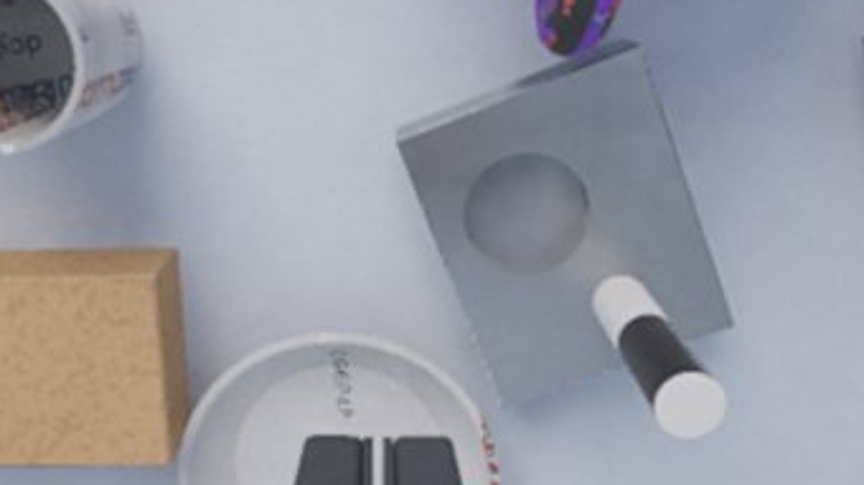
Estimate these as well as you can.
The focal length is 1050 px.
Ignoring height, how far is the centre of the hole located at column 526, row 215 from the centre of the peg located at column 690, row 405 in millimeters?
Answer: 28
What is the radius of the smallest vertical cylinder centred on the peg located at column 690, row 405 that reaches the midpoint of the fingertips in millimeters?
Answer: 51
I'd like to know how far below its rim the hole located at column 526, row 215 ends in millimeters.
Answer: 8
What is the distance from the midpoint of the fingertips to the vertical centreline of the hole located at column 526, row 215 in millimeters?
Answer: 30
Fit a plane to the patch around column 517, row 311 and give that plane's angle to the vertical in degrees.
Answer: 90
